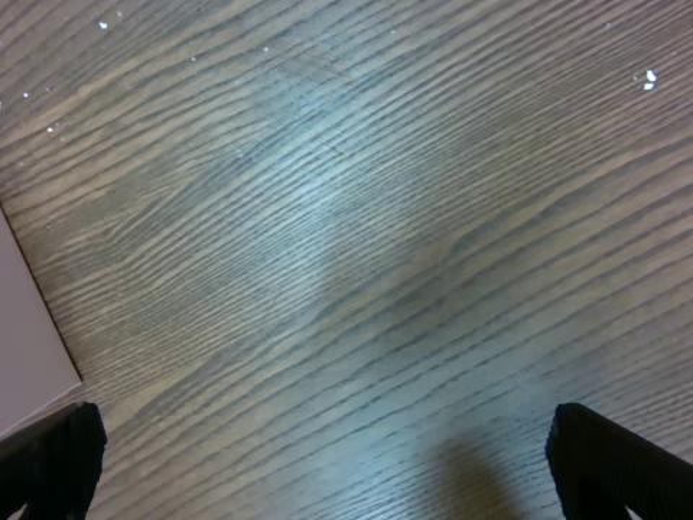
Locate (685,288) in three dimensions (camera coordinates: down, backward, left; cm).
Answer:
(1.4, -24.2, -16.8)

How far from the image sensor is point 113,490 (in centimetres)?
27.9

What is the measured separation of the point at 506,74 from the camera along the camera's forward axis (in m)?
0.232

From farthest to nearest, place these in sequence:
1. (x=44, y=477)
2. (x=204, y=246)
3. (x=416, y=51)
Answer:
(x=204, y=246) > (x=416, y=51) > (x=44, y=477)

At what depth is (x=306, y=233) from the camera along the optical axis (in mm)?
250

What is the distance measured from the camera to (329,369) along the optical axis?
0.259m

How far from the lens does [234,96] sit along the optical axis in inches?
9.52

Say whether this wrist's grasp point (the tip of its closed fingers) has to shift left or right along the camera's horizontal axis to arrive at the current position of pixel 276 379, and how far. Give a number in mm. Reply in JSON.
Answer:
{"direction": "left", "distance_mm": 34}

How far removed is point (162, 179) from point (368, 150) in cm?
11.3

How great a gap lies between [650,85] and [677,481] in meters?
0.224

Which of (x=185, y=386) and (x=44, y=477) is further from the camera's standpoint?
(x=185, y=386)

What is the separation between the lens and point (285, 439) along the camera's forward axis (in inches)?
10.51

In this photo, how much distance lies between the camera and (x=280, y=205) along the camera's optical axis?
0.815 feet

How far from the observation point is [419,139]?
23.9 cm

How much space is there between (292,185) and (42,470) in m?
0.189

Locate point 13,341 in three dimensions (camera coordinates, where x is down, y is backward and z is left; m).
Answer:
(0.042, -0.232, 0.173)

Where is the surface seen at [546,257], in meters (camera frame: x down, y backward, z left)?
(-0.001, -0.244, -0.101)

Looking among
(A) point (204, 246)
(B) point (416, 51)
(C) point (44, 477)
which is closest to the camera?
(C) point (44, 477)

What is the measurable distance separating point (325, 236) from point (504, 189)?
0.308 feet

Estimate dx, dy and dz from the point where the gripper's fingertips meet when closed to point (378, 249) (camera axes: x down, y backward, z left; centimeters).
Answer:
(-4.0, -15.4, -2.3)

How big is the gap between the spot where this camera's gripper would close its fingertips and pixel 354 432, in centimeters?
18.0

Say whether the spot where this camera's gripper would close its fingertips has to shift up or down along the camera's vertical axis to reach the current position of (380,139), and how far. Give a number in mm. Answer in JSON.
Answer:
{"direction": "up", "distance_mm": 96}

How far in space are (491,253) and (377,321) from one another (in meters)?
0.069

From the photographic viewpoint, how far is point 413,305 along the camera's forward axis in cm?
25.2

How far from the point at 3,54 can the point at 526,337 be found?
1.059 feet

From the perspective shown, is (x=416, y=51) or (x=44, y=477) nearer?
(x=44, y=477)

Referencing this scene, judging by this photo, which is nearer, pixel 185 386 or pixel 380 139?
pixel 380 139
